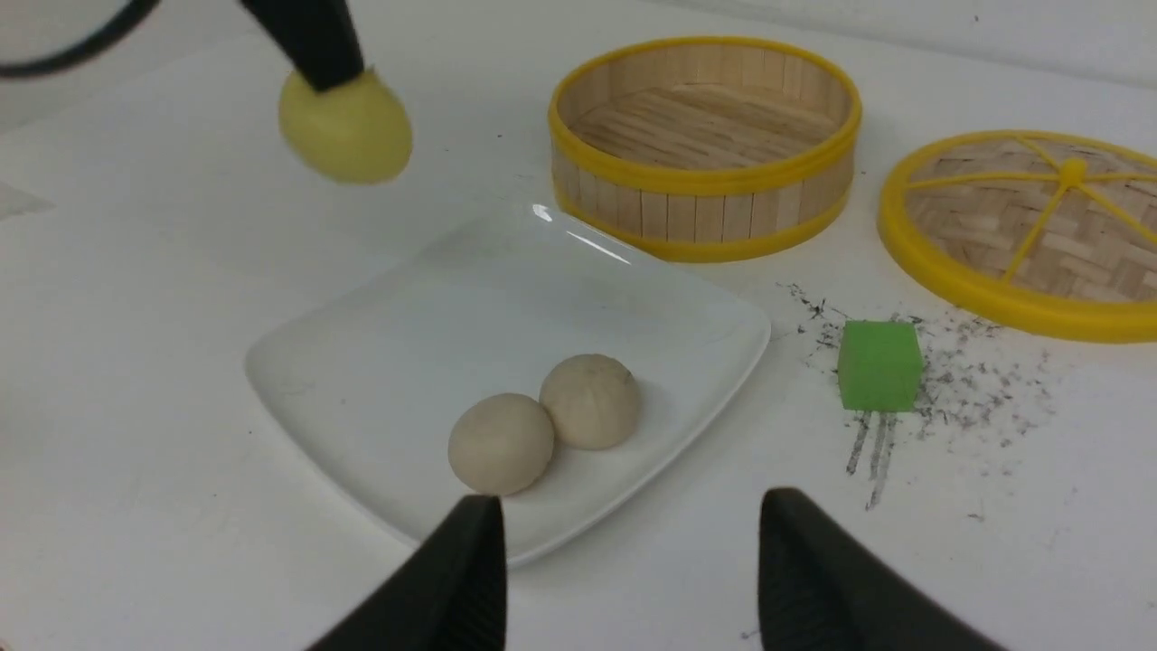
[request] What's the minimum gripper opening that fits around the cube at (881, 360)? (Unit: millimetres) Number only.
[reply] 42
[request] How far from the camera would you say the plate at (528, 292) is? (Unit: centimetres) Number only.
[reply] 52.9
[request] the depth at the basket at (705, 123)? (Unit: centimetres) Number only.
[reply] 64.2
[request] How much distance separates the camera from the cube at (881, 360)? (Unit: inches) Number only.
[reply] 16.6
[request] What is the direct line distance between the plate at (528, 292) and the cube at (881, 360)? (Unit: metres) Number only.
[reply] 0.222
